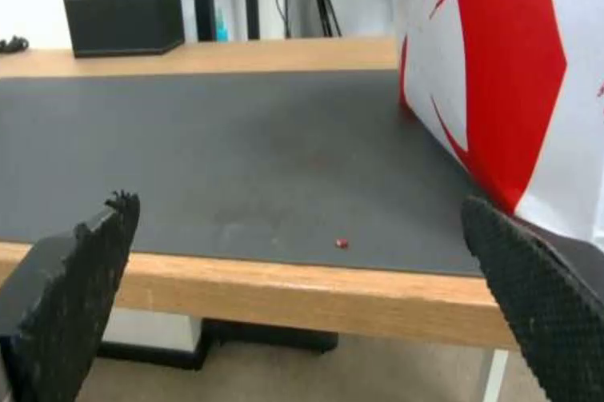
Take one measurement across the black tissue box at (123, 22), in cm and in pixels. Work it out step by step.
Real size: about 22.7 cm
Opposite edges: (69, 27), (181, 17)
Size in the image = sqrt((181 - 69)^2 + (27 - 17)^2) = 112 px
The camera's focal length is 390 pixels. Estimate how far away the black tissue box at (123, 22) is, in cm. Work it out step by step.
Depth = focal length * real size / size in the image = 390 * 22.7 / 112 = 79.0 cm
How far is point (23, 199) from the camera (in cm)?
34.2
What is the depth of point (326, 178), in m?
0.332
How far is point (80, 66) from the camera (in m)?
0.745
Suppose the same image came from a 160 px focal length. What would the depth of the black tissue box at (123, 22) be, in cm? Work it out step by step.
Depth = focal length * real size / size in the image = 160 * 22.7 / 112 = 32.4 cm
